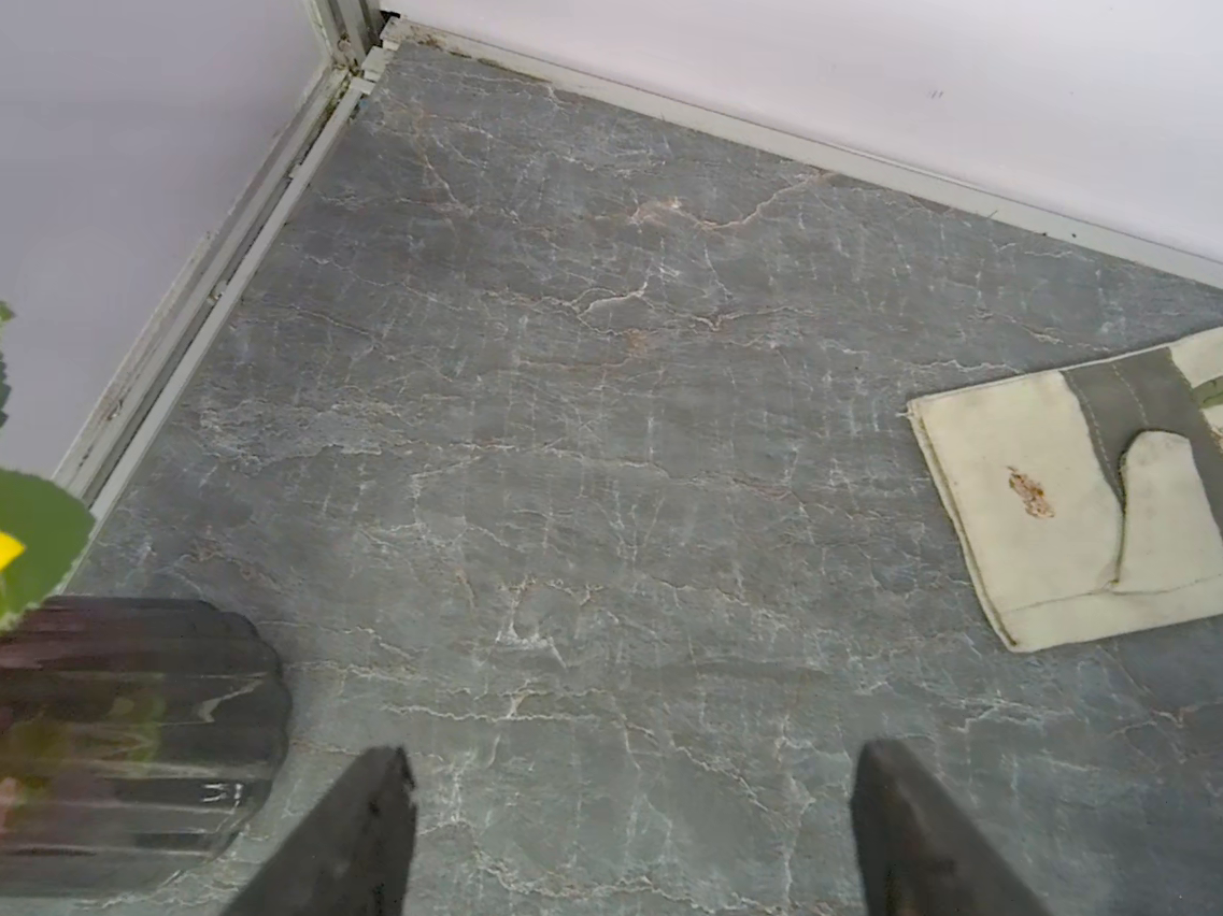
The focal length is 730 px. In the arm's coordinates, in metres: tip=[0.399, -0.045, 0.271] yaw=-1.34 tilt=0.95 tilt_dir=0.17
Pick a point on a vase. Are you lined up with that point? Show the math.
Vase: at (80, 748)
Spot straight below the gripper: (570, 783)
Gap right in the picture ~ -0.169 m
Gap up in the picture ~ 0.011 m
Picture right, in the arm's axes = (cos(yaw), sin(yaw)) = (cos(-1.34), sin(-1.34)) = (0.229, -0.973)
Picture up, in the arm's axes = (-sin(yaw), cos(yaw)) = (0.973, 0.229)
Move = gap right * picture right + gap up * picture up = -0.169 * (0.229, -0.973) + 0.011 * (0.973, 0.229) = (-0.028, 0.167) m
Target = tip + move = (0.399, -0.045) + (-0.028, 0.167) = (0.371, 0.122) m
Length of the move = sqrt((-0.028)**2 + 0.167**2) = 0.169 m
Lined up (within 0.02 m)? 0.169 >= 0.02, so no
